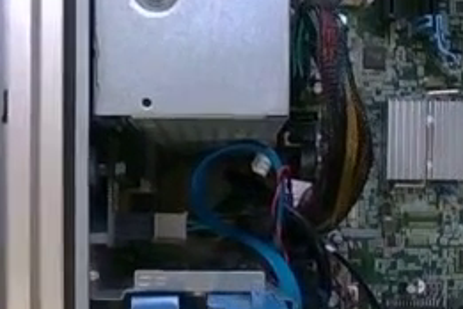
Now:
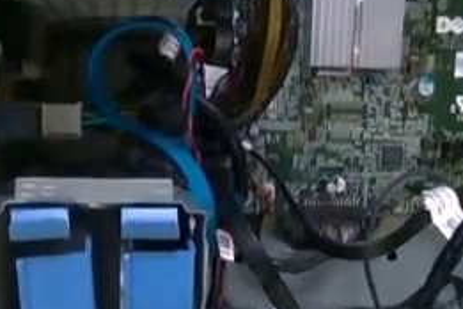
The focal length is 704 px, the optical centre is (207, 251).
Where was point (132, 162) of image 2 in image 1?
[231, 263]
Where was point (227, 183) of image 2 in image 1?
[313, 281]
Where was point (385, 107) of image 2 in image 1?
[460, 215]
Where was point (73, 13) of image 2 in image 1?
[182, 139]
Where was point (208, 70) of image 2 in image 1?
[295, 184]
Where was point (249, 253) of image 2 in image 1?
out of view
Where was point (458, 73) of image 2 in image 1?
out of view
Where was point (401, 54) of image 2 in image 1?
out of view
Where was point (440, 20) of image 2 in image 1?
out of view
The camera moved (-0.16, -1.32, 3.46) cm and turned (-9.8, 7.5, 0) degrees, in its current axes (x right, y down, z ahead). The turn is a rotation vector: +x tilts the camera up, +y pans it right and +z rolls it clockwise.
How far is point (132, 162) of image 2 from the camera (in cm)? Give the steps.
In image 1: (231, 263)
Lens distortion: small
Without the rotation = (231, 263) rotated by (9.8, -7.5, 0) degrees = (138, 141)
Parallax in y = 141 − 162 = -21 px
Pixels from centre = 141 − 251 = -110 px
Depth = (focal length × move down − pixels from centre × move ahead) ÷ parallax = (704 × (-1.32) − (-110) × 3.46) ÷ (-21) = (-929.28 − (-380.6)) ÷ (-21) = -548.68 ÷ (-21) = 26.1 cm
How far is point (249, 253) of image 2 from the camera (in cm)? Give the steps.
In image 1: out of view, so can't triangulate
Depth by eye ≈ 24.3 cm
